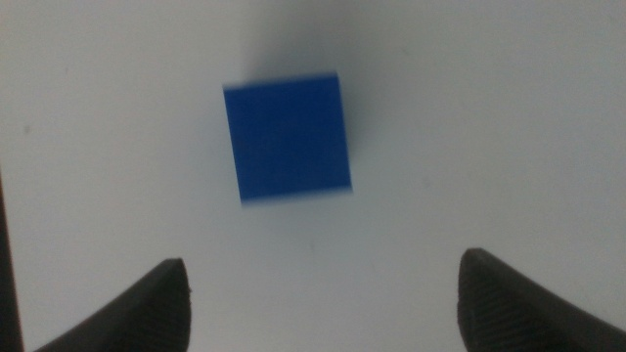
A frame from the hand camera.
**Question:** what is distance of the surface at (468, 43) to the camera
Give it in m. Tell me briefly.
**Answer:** The surface at (468, 43) lies at roughly 0.236 m from the camera.

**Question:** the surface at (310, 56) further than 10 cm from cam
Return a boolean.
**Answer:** true

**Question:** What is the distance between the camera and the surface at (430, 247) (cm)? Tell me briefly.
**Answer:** The range from the camera to the surface at (430, 247) is 24.8 cm.

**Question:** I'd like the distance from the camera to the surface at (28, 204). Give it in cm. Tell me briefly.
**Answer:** The camera sees the surface at (28, 204) at a depth of 24.0 cm.

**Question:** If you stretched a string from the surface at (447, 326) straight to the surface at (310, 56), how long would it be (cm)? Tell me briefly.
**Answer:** Taking depth into account, the surface at (447, 326) and the surface at (310, 56) are 16.9 cm apart.

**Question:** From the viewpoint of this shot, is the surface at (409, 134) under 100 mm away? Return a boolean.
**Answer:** false

